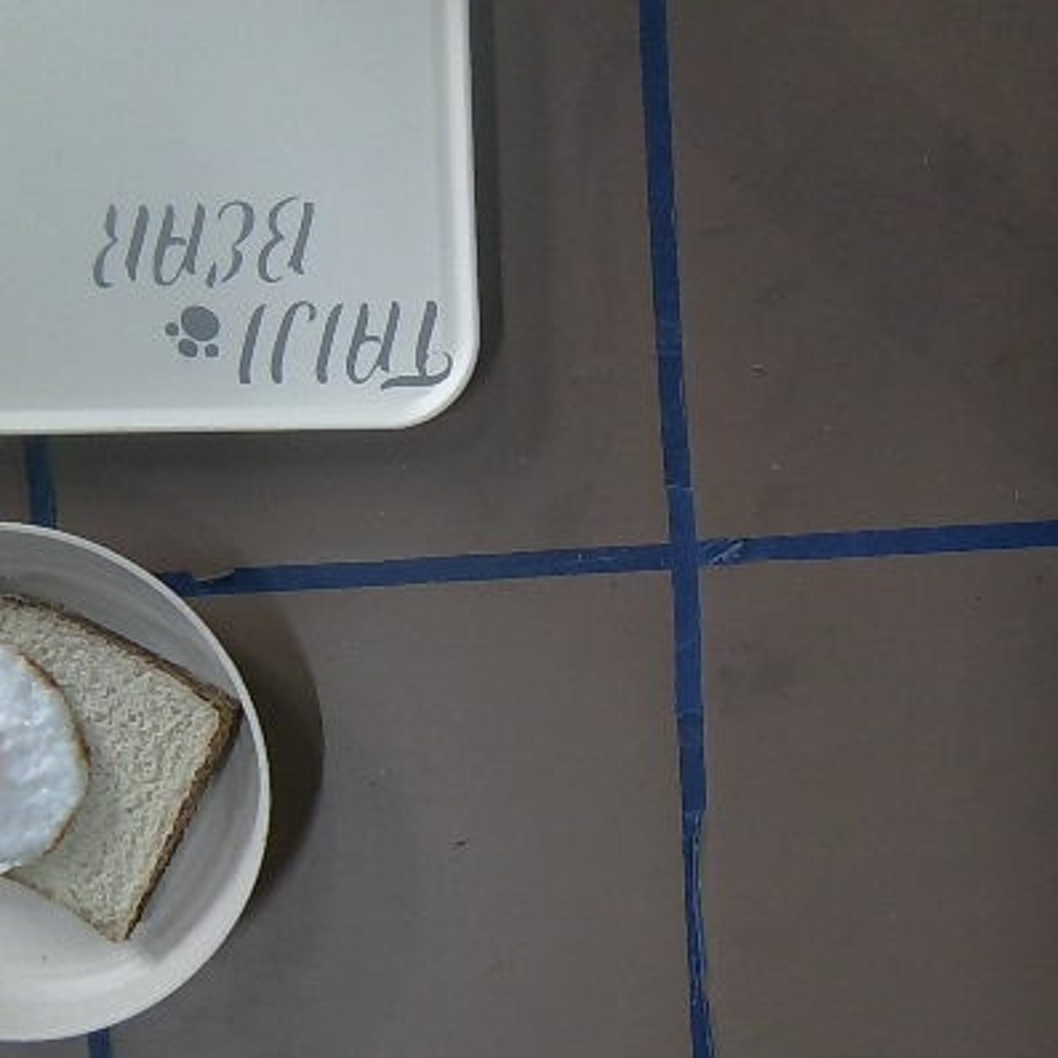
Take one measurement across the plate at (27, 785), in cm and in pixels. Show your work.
True size ≈ 19.8 cm
Endpoints: (27, 526), (27, 1038)
Apparent size = 1038 - 526 = 512 px
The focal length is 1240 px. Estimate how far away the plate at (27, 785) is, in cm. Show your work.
Distance from the camera = focal length × true size / apparent size = 1240 × 19.8 / 512 = 48.0 cm
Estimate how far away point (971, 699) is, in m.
0.483
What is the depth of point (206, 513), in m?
0.475
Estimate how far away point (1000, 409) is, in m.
0.470
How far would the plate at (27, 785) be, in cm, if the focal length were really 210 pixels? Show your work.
Distance from the camera = focal length × true size / apparent size = 210 × 19.8 / 512 = 8.1 cm
